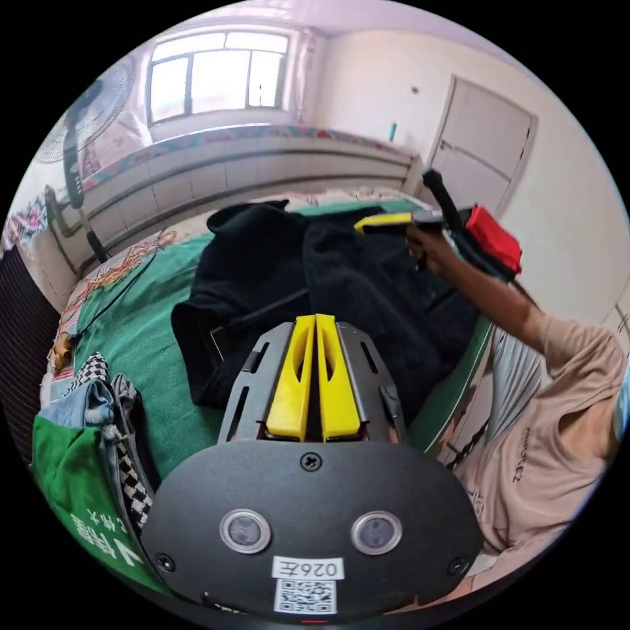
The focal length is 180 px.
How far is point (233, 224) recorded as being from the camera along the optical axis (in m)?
0.38

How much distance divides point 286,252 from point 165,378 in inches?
15.31

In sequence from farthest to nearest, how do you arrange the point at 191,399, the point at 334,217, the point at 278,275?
the point at 334,217, the point at 278,275, the point at 191,399

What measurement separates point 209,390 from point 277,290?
0.23 metres

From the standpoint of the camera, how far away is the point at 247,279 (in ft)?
1.25

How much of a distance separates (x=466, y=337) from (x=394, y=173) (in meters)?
2.49

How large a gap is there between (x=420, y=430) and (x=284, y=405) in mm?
300

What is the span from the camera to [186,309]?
284mm

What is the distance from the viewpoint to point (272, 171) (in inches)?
41.03

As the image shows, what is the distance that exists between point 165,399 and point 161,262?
391mm

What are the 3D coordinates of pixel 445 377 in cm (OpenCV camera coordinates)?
(25.7, 11.3, 30.7)

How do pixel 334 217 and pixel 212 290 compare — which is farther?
pixel 334 217

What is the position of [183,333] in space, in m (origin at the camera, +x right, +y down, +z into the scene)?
(-0.247, 0.024, 0.288)

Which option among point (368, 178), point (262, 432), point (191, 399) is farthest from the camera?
point (368, 178)

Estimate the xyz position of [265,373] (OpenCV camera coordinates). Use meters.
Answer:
(-0.024, 0.024, 0.081)

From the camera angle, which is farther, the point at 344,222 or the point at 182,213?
the point at 182,213

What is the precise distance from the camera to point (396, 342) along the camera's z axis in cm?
31.5

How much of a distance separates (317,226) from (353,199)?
1.527 feet

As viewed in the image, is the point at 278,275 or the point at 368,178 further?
the point at 368,178

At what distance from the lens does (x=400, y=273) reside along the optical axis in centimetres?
45.9

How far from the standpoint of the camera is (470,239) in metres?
0.58

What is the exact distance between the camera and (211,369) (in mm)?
275

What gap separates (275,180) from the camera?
1.12 meters
